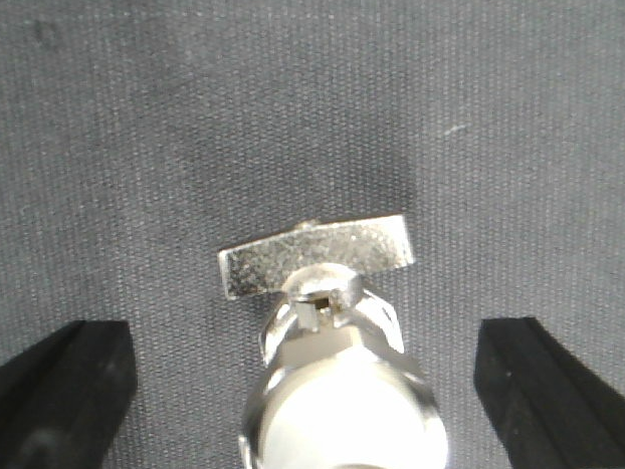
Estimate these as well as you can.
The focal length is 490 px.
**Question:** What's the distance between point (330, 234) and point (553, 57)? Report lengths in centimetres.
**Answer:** about 8.2 centimeters

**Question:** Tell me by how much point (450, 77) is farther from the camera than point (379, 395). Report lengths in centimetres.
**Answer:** about 5.0 centimeters

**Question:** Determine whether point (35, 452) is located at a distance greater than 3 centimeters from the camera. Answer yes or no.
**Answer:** yes

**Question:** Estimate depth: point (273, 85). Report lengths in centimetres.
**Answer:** about 13.9 centimeters

